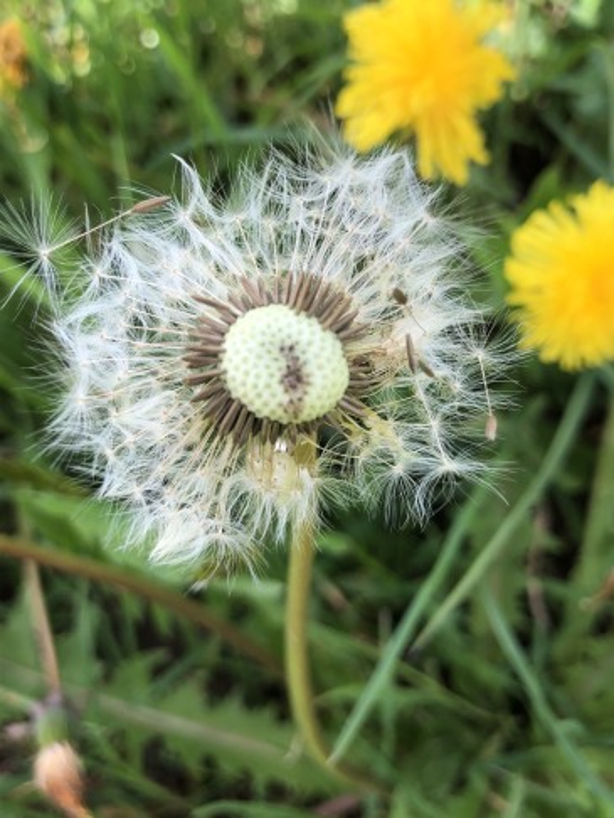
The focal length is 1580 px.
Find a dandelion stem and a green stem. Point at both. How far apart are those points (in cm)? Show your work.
Dandelion stem: at (303, 658), depth ≈ 17.4 cm
Green stem: at (518, 510), depth ≈ 18.9 cm
Difference across the image ≈ 3.0 cm
Depth difference = 18.9 - 17.4 = 1.5 cm
Total distance = √(difference across the image² + depth difference²) = √(3.0² + 1.5²) = 3.4 cm
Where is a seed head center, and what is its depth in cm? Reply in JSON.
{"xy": [285, 366], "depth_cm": 15.2}
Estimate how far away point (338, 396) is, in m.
0.154
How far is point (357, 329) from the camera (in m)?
0.159
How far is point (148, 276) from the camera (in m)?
0.172
